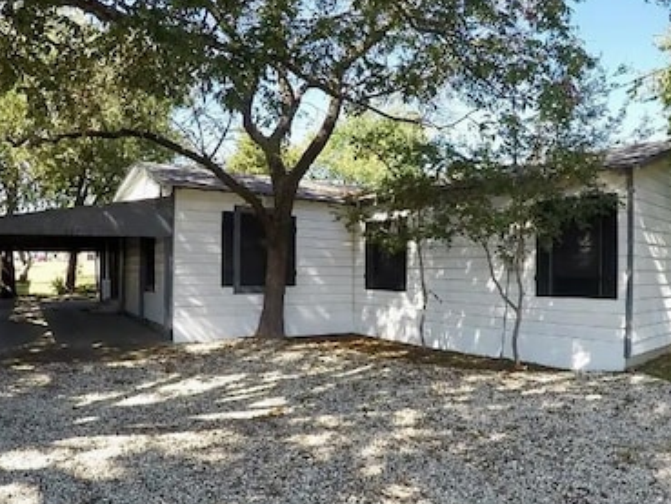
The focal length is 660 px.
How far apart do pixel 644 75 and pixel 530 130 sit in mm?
1212

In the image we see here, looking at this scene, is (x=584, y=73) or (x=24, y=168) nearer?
(x=584, y=73)

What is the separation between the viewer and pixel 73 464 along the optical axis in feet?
13.7

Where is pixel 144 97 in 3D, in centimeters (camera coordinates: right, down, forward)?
(-226, -183, 811)

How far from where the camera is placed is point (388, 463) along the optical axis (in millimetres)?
4265

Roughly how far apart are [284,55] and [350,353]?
527cm

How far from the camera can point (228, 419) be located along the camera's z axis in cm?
547

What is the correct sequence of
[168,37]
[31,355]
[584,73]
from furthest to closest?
[31,355], [584,73], [168,37]

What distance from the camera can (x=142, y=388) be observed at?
6.79 m

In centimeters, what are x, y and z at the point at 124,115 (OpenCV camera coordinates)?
(-316, -204, 1027)

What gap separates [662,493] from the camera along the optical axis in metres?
3.63

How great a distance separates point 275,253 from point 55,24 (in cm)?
503

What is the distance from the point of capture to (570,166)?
6.87 meters

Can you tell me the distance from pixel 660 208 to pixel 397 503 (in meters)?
5.81

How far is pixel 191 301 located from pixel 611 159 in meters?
6.25

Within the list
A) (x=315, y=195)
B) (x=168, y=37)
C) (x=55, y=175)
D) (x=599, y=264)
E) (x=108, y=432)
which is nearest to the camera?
(x=168, y=37)

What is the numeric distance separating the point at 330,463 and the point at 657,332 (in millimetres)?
5245

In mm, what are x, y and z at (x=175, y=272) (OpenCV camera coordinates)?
(-2352, 304, 9960)

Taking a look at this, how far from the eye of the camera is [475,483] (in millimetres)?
3910

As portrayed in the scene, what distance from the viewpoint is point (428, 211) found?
341 inches

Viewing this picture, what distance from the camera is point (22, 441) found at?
4747mm

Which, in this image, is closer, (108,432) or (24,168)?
(108,432)

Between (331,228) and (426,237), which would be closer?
(426,237)
